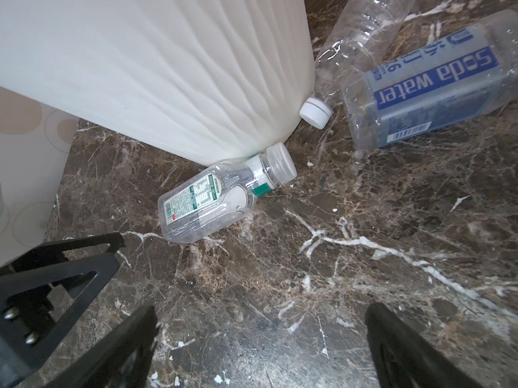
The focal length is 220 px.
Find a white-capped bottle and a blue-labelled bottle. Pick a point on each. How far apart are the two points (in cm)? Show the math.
White-capped bottle: at (213, 199), depth ≈ 22.4 cm
Blue-labelled bottle: at (465, 74), depth ≈ 15.5 cm
Offset across the image ≈ 21.3 cm
Depth offset = 22.4 - 15.5 = 6.9 cm
Straight-line distance = √(offset across the image² + depth offset²) = √(21.3² + 6.9²) = 22.4 cm
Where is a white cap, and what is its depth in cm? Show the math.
Position in the image: (316, 112)
Opposite edges: (303, 104), (328, 120)
Size in the image = √((328 - 303)² + (120 - 104)²) = 30 px
Real size ≈ 3.1 cm
Depth = focal length × real size / size in the image = 220 × 3.1 / 30 = 22.7 cm
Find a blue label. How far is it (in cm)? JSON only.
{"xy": [478, 61], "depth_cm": 15.2}
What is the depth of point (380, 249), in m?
0.204
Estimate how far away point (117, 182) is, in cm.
40.0
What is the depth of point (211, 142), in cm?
20.7
